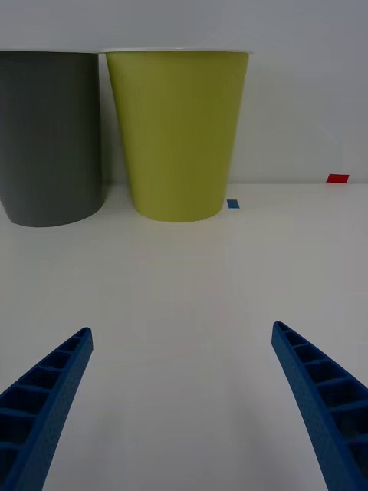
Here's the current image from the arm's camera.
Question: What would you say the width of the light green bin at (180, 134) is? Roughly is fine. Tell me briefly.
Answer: Maybe 167mm.

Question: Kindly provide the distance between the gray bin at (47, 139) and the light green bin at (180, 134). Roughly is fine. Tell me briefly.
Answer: Close to 172mm.

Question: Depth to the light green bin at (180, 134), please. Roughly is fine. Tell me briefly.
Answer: 391mm from the camera.

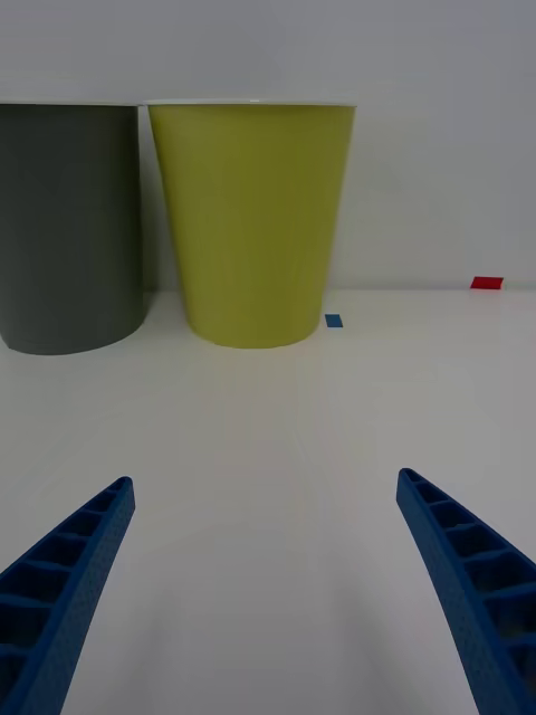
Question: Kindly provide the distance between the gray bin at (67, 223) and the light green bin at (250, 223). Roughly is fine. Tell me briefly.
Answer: Close to 162mm.

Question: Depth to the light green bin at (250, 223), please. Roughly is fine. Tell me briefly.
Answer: 391mm from the camera.

